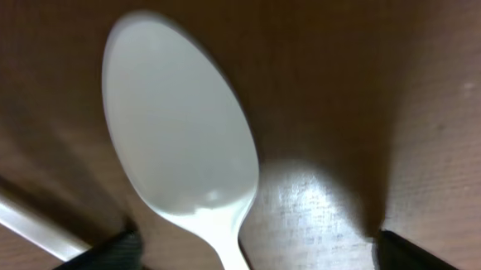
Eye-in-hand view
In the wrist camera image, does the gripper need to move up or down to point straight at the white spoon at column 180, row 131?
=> up
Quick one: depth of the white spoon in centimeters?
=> 7.2 cm
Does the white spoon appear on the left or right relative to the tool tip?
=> left
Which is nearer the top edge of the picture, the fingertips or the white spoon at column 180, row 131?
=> the white spoon at column 180, row 131
